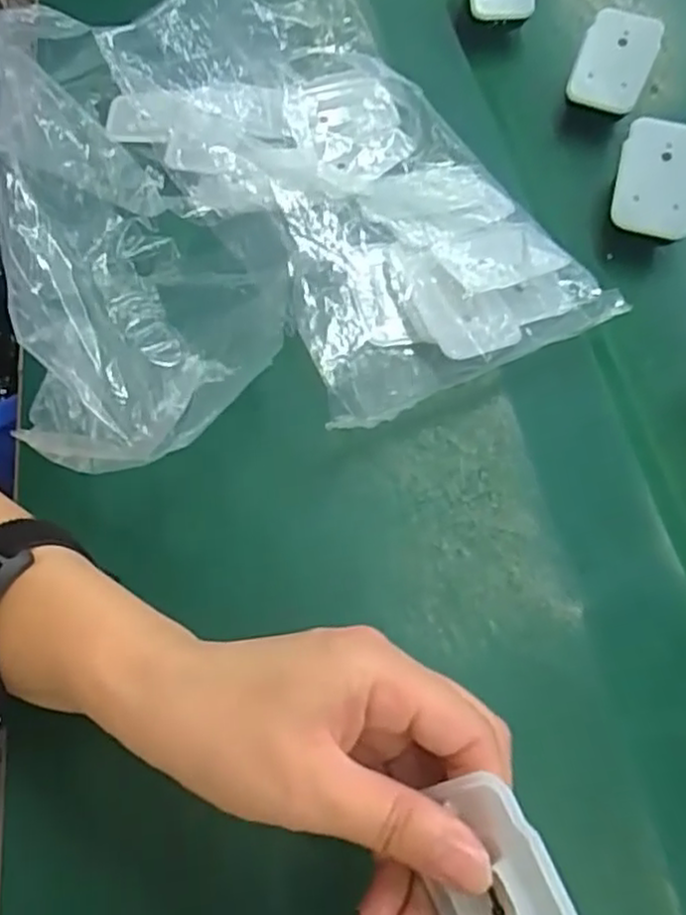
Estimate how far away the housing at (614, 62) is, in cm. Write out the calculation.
Endpoints: (633, 12), (595, 109)
Physical span ≈ 6.3 cm
Span in the image = sqrt((633 - 595)^2 + (109 - 12)^2) = 104 px
Focal length ≈ 710 px
Distance = focal length * physical span / span in the image = 710 * 6.3 / 104 = 43.0 cm
